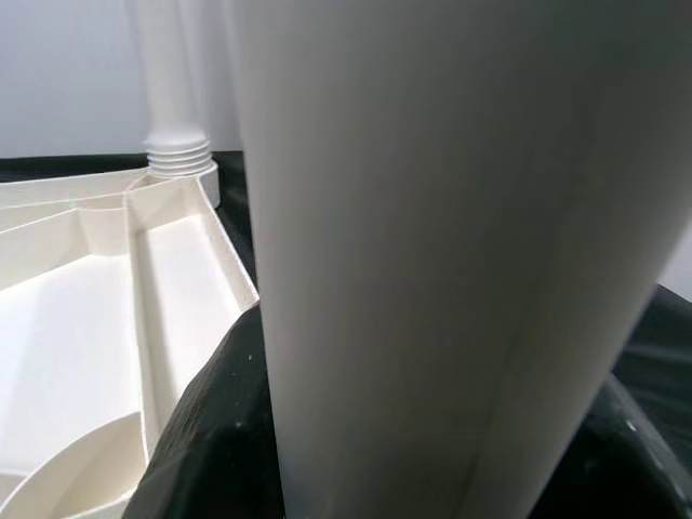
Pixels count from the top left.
Input: Which is farther out, the spot at (324, 94) or the spot at (196, 154)?
Output: The spot at (196, 154)
Input: What's farther from the viewpoint: the spot at (363, 172) or the spot at (207, 190)?
Output: The spot at (207, 190)
Input: camera to the spot at (668, 245) distance pls
Output: Approx. 5.1 cm
Input: How much distance separates the camera from the spot at (541, 298)?
Output: Approx. 5.0 cm
Input: Where along the depth axis is the spot at (267, 378), counting from the camera?
Output: Approx. 6.1 cm
Input: Distance from the spot at (196, 154) to the spot at (324, 94)?
Output: Approx. 44.3 cm
Input: What's the as-the-crow-flies distance from the spot at (541, 298) to the spot at (207, 190)?
Output: Approx. 44.4 cm
